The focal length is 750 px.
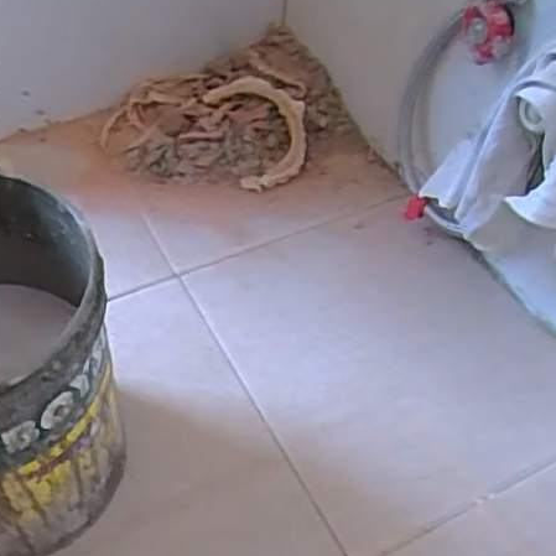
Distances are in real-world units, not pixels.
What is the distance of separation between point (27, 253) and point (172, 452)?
0.180m

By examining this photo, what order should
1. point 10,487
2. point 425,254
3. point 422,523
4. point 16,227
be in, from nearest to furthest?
point 10,487 → point 16,227 → point 422,523 → point 425,254

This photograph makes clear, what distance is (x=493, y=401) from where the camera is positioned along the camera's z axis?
618 millimetres

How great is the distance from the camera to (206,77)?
0.849 metres

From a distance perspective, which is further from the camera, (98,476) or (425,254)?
(425,254)

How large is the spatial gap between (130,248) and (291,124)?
0.761ft

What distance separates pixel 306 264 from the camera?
70.2cm

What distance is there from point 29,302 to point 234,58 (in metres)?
0.444

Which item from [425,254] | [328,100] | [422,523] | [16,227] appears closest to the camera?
[16,227]

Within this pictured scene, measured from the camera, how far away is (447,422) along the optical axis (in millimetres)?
598

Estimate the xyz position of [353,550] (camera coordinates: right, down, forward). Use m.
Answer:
(0.053, 0.193, 0.522)

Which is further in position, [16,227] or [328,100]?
[328,100]

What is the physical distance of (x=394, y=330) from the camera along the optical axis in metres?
0.658

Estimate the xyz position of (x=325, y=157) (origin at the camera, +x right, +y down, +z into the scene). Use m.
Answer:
(0.051, -0.129, 0.807)

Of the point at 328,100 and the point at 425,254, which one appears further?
the point at 328,100

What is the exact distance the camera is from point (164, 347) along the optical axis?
63.4cm

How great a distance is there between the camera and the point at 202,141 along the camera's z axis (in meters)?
0.783

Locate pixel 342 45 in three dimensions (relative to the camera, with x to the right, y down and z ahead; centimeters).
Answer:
(8.1, -29.0, 94.3)

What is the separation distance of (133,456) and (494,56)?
41.9cm

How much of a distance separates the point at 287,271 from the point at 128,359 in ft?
0.553

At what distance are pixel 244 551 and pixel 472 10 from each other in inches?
17.47

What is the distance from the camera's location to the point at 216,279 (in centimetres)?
68.4

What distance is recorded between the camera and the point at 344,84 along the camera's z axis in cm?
98.5
